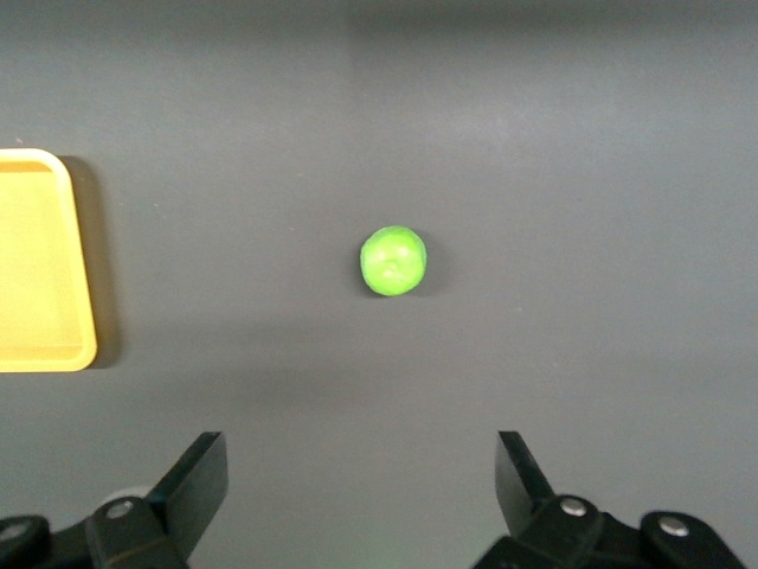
Quick one: is the apple seen at <391, 260> under 12 centimeters wide? (yes/no)
Yes.
If you stretched a string from the apple seen at <391, 260> straight to the tray seen at <42, 262>, how long would it be in cm? Reply in plain English.
About 43.8 centimeters, straight-line.
whats closer to the camera the tray seen at <42, 262> or the apple seen at <391, 260>
Reply in plain English.
That's the apple.
